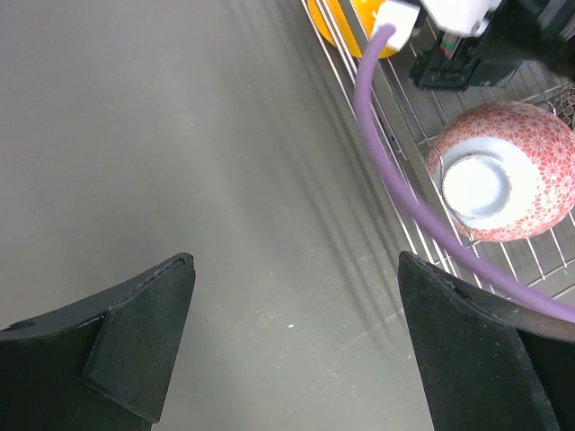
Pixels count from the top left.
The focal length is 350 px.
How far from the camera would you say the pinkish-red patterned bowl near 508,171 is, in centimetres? about 24.0 cm
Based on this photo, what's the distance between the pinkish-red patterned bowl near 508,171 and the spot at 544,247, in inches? about 7.4 in
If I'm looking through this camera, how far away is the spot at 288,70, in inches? about 13.2 in
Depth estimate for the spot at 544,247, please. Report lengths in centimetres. about 37.0 cm
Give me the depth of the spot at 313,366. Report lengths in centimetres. about 31.0 cm
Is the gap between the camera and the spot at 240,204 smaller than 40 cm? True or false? true
